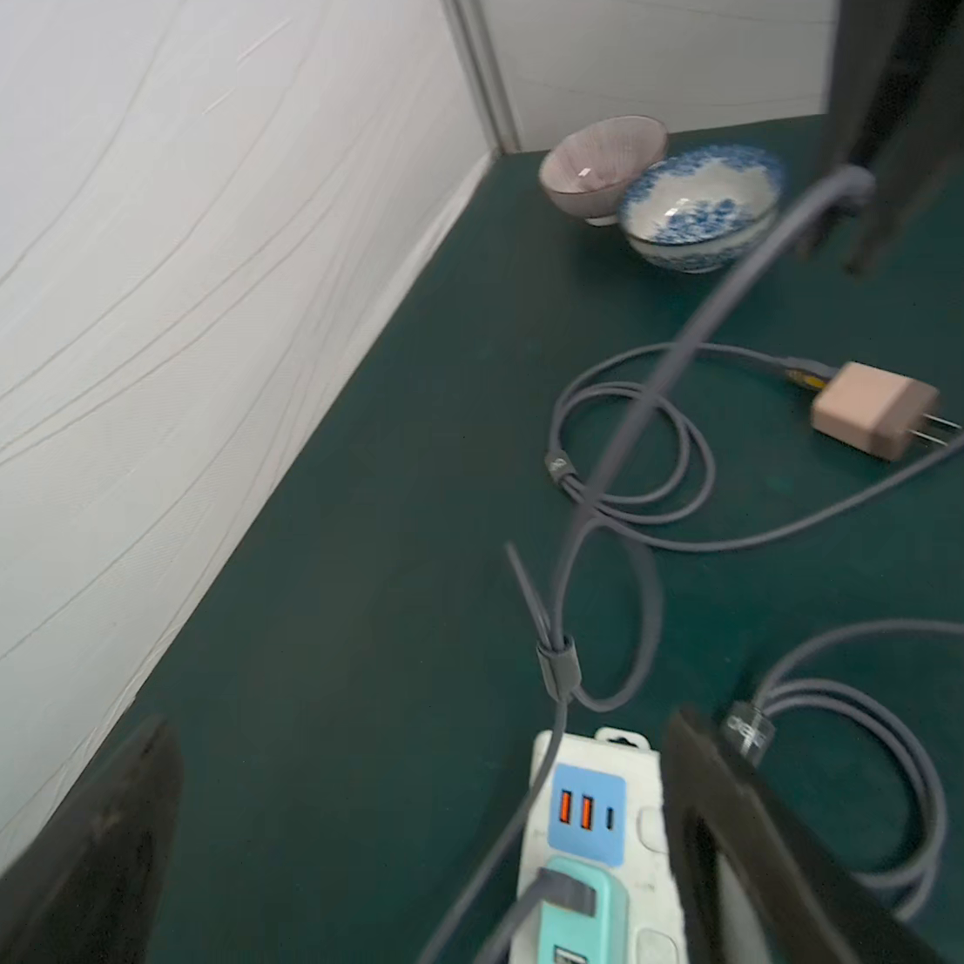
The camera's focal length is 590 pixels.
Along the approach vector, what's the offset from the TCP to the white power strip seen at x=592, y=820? 102 mm.
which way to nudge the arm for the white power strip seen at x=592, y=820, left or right Right.
